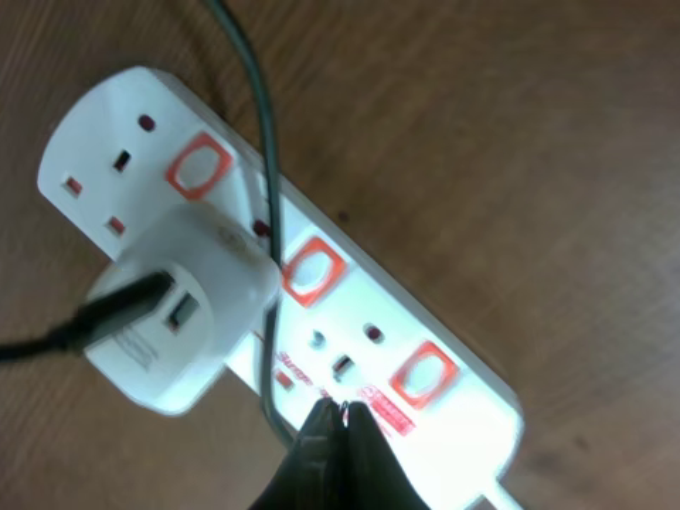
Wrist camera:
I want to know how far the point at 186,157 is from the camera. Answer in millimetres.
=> approx. 164 millimetres
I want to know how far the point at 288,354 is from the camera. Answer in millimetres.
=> approx. 172 millimetres
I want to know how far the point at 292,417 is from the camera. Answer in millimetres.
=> approx. 181 millimetres
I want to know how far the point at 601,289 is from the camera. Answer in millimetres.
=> approx. 166 millimetres
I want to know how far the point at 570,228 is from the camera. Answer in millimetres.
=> approx. 164 millimetres
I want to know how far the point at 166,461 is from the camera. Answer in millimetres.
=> approx. 236 millimetres
